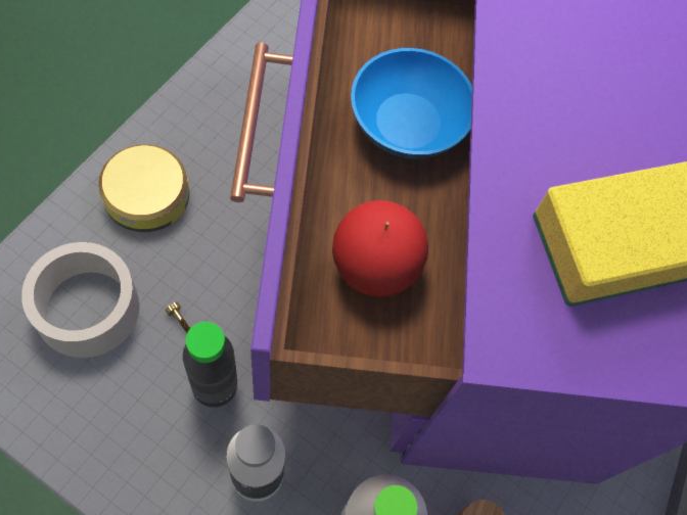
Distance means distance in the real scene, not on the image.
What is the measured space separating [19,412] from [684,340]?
56.4 cm

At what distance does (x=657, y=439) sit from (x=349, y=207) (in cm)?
30.3

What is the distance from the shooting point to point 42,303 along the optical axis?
31.35 inches

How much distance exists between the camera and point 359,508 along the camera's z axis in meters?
0.63

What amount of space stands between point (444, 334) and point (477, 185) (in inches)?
5.75

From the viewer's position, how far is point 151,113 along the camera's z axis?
2.976 ft

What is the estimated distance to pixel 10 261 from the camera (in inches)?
32.58

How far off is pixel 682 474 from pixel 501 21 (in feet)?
1.46

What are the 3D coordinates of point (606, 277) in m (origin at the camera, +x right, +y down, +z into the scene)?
(0.163, 0.012, 0.522)

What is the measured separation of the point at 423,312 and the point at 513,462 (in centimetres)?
16.1

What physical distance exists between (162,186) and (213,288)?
11.1cm

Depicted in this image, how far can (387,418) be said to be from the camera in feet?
2.60

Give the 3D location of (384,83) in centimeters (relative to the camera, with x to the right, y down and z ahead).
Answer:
(3.7, -15.6, 75.9)

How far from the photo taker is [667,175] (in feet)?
1.83

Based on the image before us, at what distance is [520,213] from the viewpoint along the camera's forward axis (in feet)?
1.90

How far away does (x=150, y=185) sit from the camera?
833mm

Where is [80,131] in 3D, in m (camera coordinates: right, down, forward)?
(-0.536, -0.257, 1.747)

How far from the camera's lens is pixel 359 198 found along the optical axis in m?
0.72
